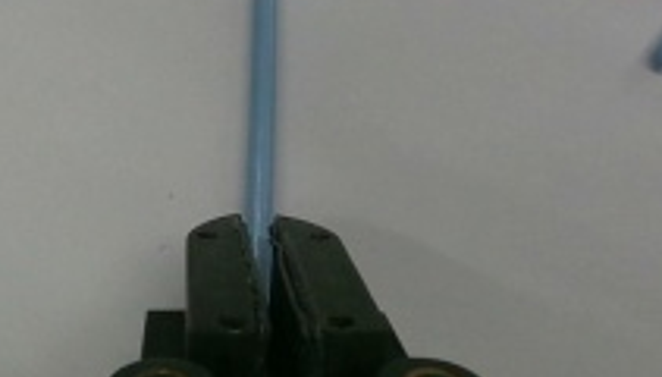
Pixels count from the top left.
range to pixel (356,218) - 11.9 cm
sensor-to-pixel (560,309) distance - 11.8 cm
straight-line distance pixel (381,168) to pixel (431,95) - 1.8 cm
